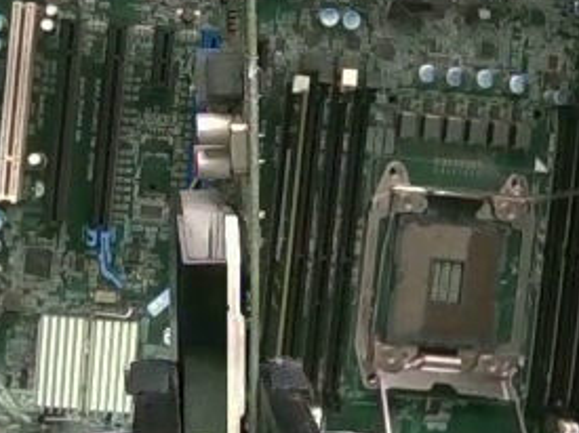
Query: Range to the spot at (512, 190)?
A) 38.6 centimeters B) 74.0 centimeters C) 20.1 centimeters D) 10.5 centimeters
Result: A
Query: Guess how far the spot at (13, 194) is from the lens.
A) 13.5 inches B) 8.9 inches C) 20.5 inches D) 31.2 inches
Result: A
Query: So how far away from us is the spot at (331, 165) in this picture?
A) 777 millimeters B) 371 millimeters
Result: B
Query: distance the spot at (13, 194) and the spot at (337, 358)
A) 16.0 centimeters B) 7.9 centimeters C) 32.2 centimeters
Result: A
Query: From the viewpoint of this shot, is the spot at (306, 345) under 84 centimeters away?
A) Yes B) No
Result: A
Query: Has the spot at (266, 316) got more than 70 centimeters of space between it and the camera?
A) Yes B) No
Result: B
